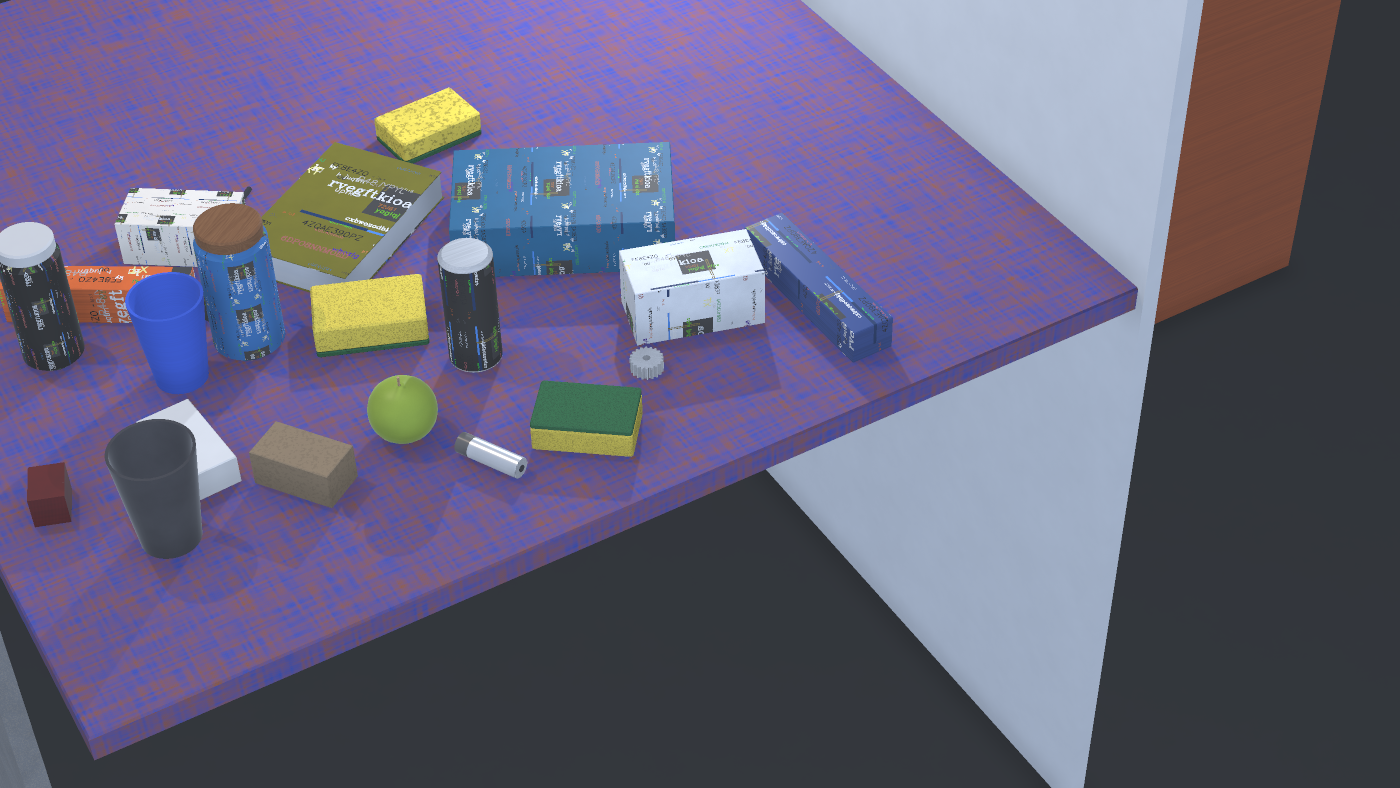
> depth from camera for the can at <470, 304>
Depth: 2.21 metres.
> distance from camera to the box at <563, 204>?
Its depth is about 2.37 metres.
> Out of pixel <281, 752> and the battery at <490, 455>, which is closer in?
I'd say the battery at <490, 455>.
